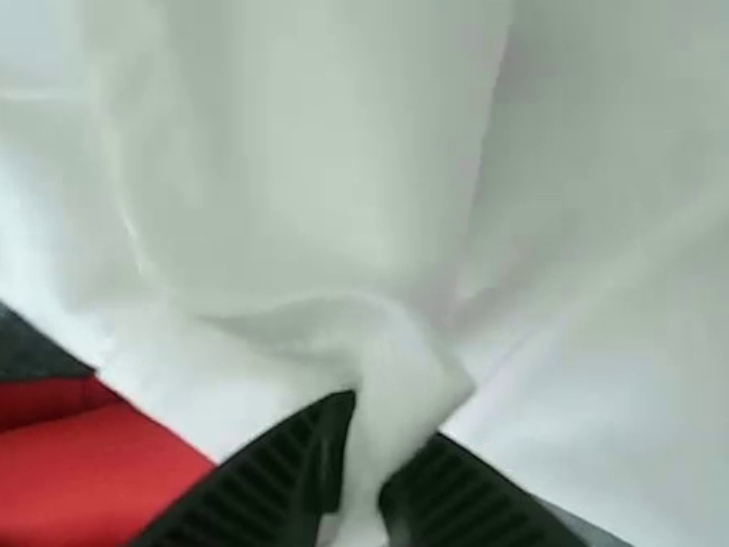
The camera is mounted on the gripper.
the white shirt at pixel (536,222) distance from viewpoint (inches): 6.0
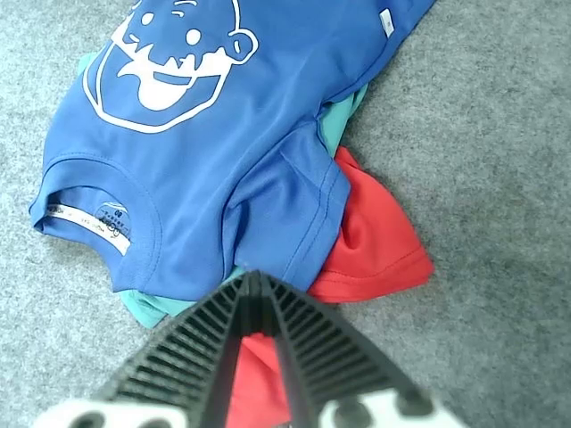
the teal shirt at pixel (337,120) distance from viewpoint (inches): 10.2
